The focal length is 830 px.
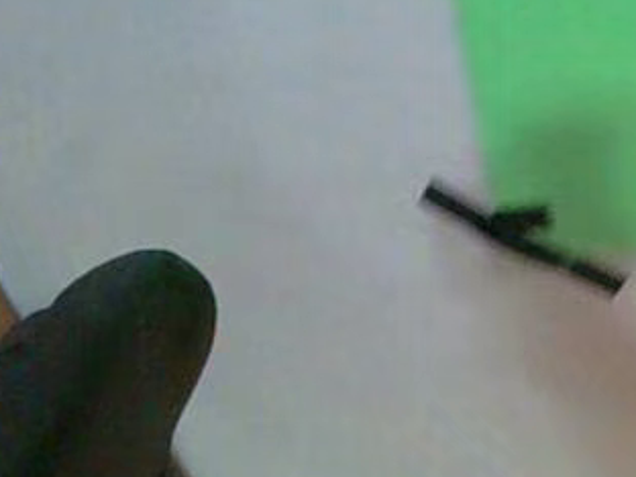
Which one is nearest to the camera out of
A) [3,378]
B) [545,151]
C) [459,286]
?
[3,378]

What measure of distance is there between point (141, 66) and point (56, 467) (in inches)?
15.95

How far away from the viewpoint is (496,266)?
1.493ft

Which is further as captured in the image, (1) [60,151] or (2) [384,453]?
(2) [384,453]

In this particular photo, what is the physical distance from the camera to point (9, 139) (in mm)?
509

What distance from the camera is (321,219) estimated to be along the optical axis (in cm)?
47.2

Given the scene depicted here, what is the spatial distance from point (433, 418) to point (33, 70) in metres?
0.323

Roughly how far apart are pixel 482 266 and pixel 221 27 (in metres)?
0.188

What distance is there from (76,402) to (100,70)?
0.414 metres

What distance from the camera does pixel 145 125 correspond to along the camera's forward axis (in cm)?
47.2

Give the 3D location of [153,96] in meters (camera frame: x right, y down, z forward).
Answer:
(-0.087, -0.076, 0.459)

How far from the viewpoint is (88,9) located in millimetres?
439

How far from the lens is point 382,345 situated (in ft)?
1.697

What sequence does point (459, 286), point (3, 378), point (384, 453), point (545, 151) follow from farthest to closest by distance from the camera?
point (384, 453), point (459, 286), point (545, 151), point (3, 378)

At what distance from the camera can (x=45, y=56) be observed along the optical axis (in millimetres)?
466

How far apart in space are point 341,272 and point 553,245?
0.126 m

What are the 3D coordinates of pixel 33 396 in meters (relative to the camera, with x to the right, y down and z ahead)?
(-0.023, 0.013, 0.071)

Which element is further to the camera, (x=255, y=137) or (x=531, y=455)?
(x=531, y=455)

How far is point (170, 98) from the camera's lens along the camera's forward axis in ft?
1.497

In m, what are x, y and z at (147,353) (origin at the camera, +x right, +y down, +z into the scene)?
(-0.017, 0.011, 0.085)

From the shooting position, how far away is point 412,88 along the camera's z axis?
0.408 m

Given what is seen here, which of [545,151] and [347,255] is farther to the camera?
[347,255]

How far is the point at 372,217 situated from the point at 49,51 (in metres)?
0.195
